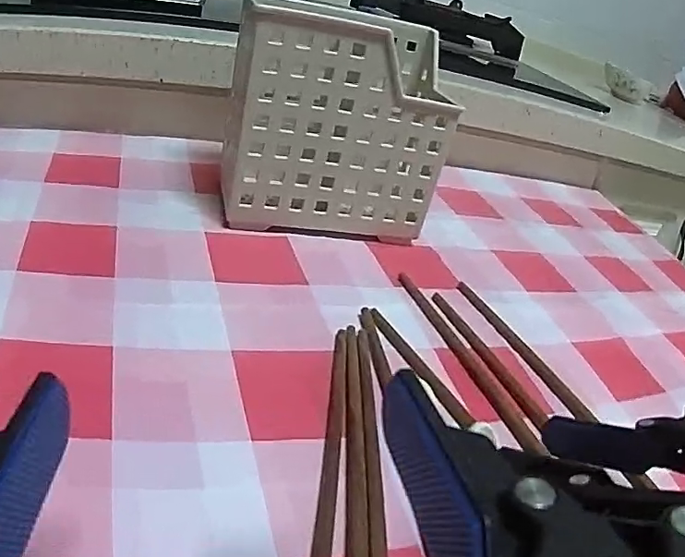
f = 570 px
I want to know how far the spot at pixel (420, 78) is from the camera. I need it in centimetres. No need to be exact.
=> 42
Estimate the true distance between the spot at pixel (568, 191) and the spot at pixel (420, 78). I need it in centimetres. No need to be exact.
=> 32
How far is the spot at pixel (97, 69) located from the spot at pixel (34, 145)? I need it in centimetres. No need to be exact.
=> 8
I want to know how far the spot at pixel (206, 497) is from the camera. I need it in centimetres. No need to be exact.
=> 20
